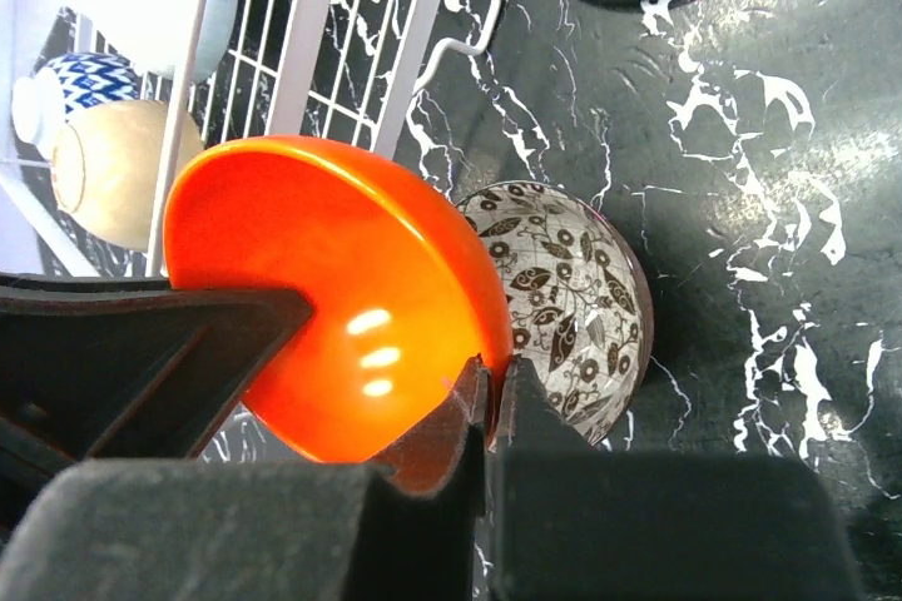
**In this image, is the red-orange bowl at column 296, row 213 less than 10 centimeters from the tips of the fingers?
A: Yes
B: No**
A

